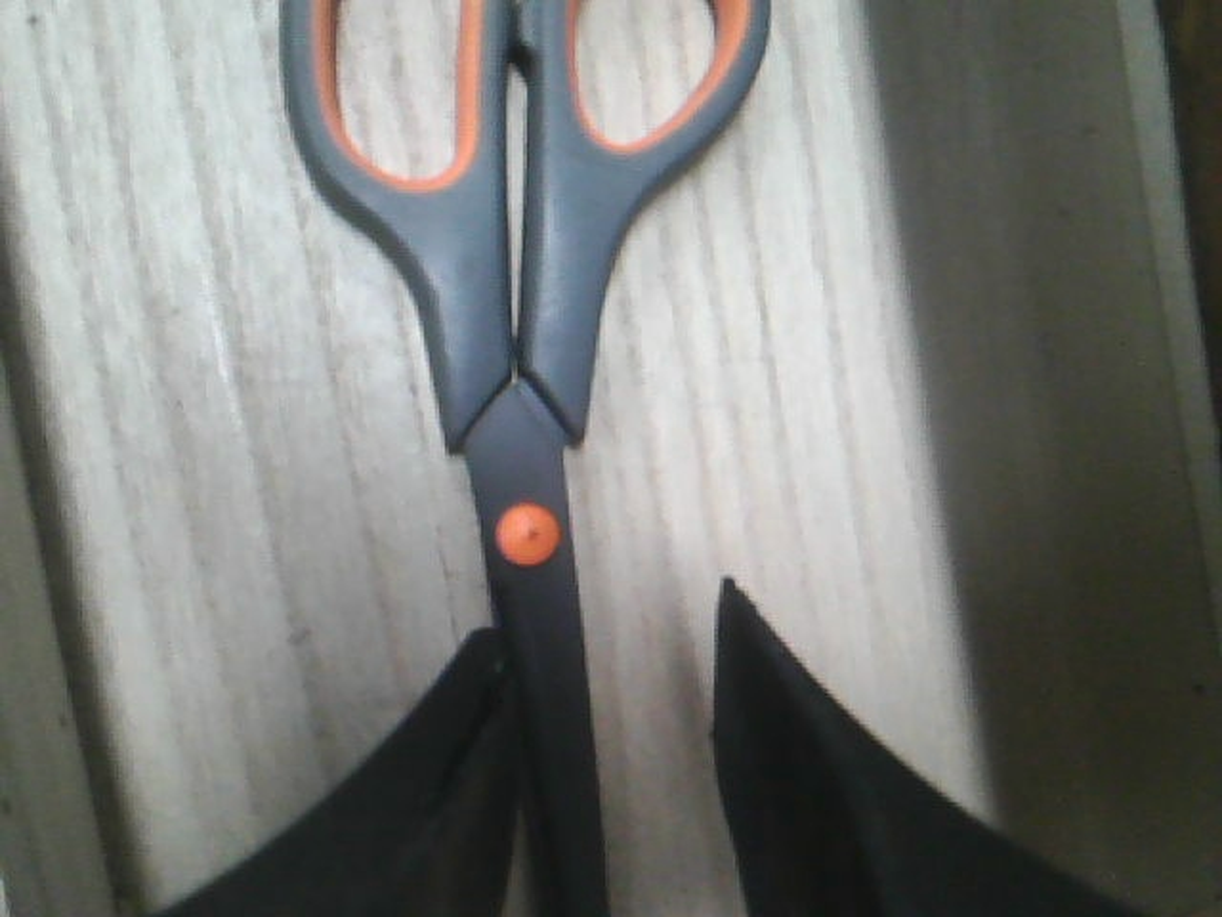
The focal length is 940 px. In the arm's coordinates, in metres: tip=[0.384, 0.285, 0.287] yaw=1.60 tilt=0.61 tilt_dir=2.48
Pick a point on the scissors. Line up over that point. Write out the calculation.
Scissors: at (516, 363)
Where the gripper would land: (534, 658)
Gap right in the picture ≈ -0.003 m
Gap up in the picture ≈ 0.047 m
Picture right, in the arm's axes = (cos(yaw), sin(yaw)) = (cos(1.60), sin(1.60)) = (-0.029, 1.000)
Picture up, in the arm's axes = (-sin(yaw), cos(yaw)) = (-1.000, -0.029)
Move = gap right × picture right + gap up × picture up = -0.003 × (-0.029, 1.000) + 0.047 × (-1.000, -0.029) = (-0.047, -0.004) m
Goal = tip + move = (0.384, 0.285) + (-0.047, -0.004) = (0.337, 0.281) m
Length of the move = √((-0.047)² + (-0.004)²) = 0.047 m
Already lined up (within 0.02 m)? 0.047 ≥ 0.02, so no
